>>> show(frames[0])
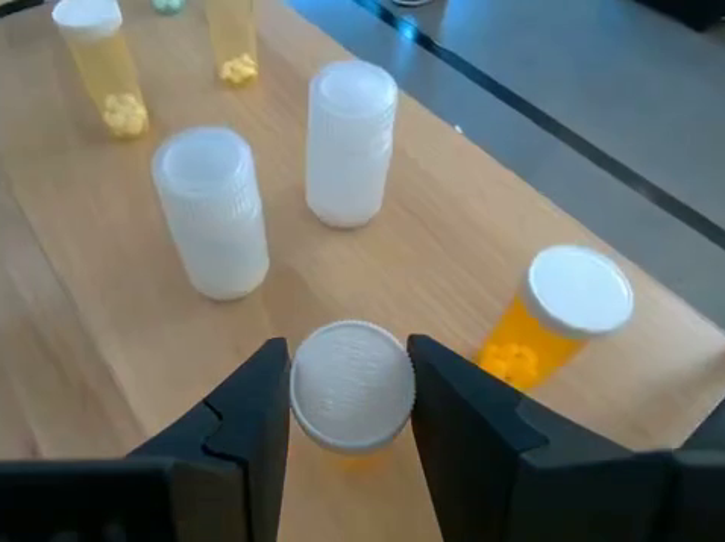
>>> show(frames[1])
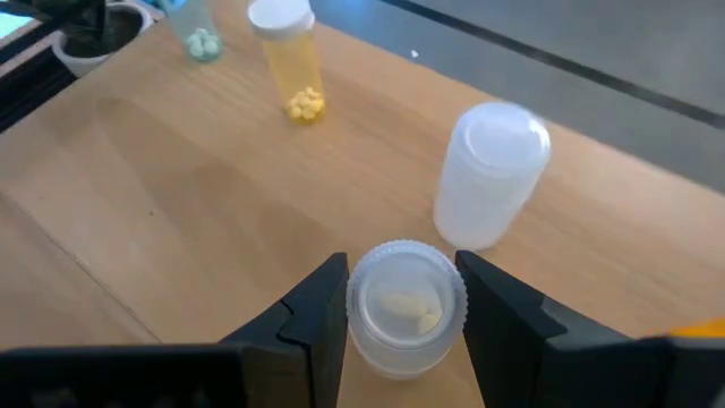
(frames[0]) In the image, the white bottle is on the left.
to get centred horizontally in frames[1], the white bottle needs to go left.
